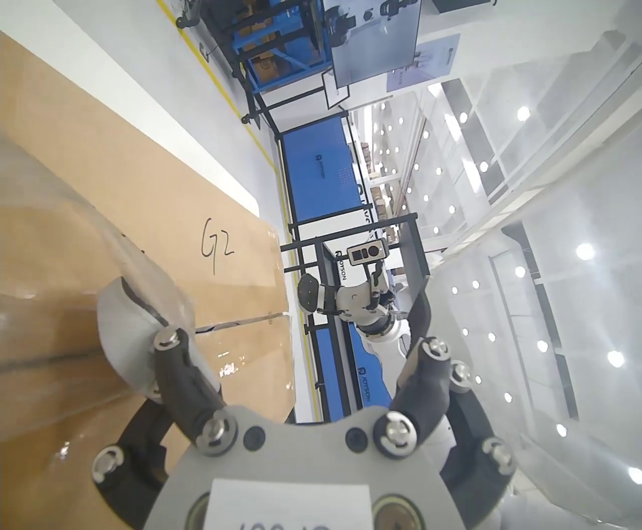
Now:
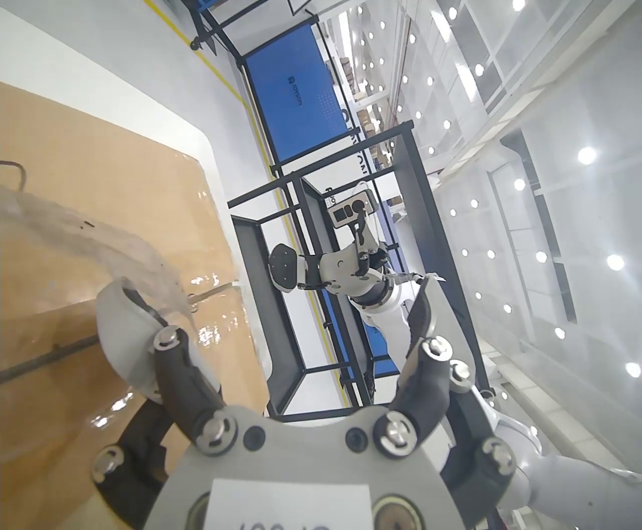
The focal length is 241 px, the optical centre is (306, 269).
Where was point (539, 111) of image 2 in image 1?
[539, 208]
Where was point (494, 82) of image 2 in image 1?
[497, 178]
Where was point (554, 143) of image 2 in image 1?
[553, 237]
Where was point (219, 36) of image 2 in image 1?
[265, 115]
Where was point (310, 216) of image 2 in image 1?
[325, 271]
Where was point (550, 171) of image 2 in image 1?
[549, 262]
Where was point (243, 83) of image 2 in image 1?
[277, 153]
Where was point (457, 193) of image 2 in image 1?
[459, 272]
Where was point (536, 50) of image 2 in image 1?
[537, 156]
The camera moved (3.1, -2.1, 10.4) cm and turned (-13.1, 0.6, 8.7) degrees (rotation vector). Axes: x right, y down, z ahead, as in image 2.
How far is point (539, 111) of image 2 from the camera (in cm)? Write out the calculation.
Same point in image 1: (539, 208)
Lens distortion: too large to triangulate
Depth ≈ 331.9 cm
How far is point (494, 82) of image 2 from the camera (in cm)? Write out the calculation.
Same point in image 1: (497, 178)
Lens distortion: too large to triangulate
Depth ≈ 345.7 cm
